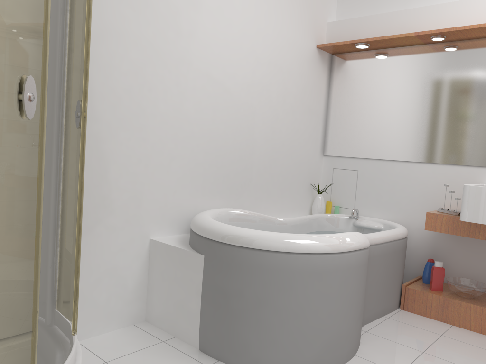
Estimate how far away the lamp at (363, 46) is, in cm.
330.6
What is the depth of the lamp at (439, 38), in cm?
296.4
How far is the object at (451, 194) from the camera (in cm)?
286.0
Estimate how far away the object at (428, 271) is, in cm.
304.2
